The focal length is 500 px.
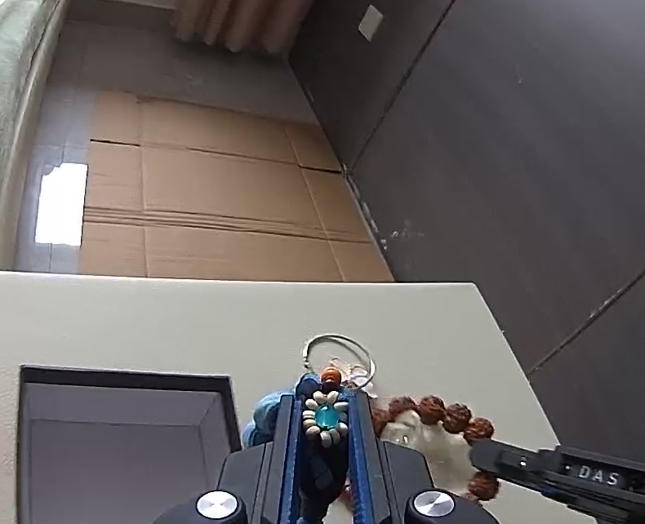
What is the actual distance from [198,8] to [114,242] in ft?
2.996

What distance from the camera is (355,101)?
53.97 inches

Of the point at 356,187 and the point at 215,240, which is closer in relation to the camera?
the point at 215,240

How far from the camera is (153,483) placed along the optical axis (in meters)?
0.238

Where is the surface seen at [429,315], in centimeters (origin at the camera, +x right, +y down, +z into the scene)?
(9.2, 4.6, 42.6)

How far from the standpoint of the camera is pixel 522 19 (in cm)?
85.8

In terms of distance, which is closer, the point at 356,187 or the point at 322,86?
the point at 356,187

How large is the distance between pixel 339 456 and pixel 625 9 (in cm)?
88.4

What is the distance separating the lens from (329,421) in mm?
113

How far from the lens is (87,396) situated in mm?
219

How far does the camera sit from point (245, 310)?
0.350 meters

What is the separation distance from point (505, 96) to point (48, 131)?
1008 millimetres

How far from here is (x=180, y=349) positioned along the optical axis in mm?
306

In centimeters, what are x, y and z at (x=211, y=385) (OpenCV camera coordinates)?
(-5.5, 6.0, 23.7)

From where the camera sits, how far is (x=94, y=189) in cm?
97.3

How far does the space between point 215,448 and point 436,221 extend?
898 mm

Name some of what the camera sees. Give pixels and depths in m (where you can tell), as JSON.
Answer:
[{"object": "brown beads", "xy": [450, 415]}, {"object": "white table", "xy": [123, 321], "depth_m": 0.300}, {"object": "open black box", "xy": [123, 454], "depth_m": 0.241}, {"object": "blue braided bracelet", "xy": [322, 415]}]

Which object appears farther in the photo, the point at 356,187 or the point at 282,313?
the point at 356,187
